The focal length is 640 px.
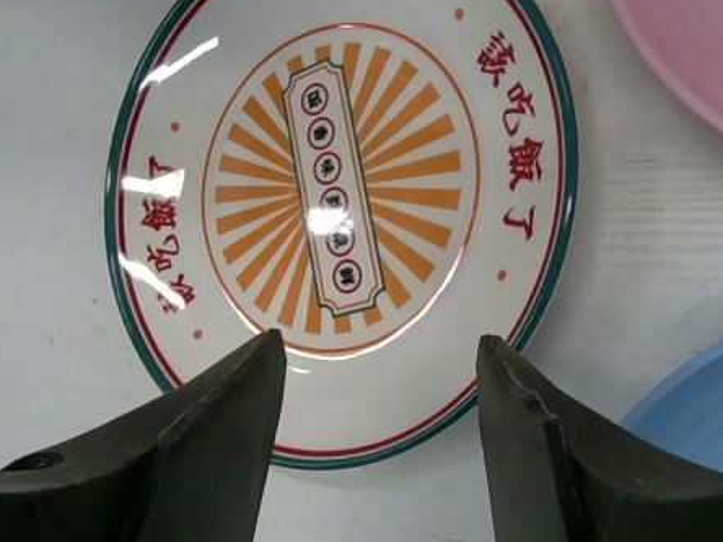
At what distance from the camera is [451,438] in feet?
0.719

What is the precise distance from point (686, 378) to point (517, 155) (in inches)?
3.38

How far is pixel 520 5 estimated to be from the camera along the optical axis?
0.654 ft

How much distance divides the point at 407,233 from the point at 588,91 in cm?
7.6

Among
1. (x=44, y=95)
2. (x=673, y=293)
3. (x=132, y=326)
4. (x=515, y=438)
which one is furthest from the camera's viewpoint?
(x=44, y=95)

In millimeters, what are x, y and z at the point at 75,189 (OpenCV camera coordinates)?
(-142, -41, 328)

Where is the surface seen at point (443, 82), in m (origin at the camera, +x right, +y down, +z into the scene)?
(0.029, -0.066, 0.221)

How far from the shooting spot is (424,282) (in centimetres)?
22.0

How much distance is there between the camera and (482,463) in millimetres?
213

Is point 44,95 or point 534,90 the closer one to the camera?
point 534,90

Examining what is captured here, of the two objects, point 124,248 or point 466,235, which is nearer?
point 466,235

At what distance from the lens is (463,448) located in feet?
0.711

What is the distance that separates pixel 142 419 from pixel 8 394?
30.4 cm

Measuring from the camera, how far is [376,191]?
232mm

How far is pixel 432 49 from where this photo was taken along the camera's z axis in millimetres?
224

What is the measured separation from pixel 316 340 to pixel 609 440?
162 mm

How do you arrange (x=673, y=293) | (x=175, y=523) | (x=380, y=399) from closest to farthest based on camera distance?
(x=175, y=523), (x=673, y=293), (x=380, y=399)

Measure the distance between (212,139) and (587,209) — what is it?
0.157m

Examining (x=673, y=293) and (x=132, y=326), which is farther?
(x=132, y=326)

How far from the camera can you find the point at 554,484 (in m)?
0.078

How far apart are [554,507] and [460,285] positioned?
0.137 meters

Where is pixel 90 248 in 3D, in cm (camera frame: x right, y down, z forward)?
(-13.2, -1.1, 32.1)

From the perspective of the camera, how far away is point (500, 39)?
8.18 inches
